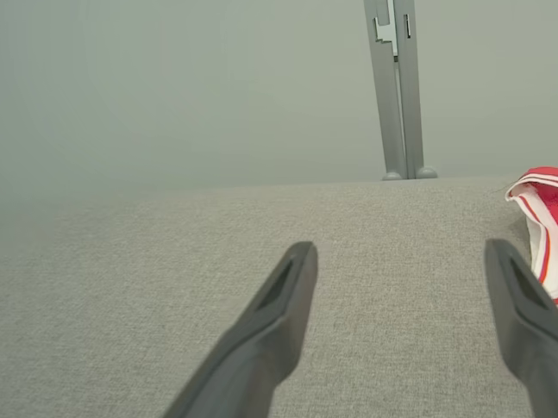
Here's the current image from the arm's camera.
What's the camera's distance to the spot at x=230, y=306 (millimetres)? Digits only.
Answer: 304
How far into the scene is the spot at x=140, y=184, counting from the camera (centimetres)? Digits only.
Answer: 83.2
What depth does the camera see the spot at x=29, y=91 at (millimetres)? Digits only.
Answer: 786
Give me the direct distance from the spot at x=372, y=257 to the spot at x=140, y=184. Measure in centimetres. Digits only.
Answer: 60.6
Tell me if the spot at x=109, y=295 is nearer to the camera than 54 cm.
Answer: yes
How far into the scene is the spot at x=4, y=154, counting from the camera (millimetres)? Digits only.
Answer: 881
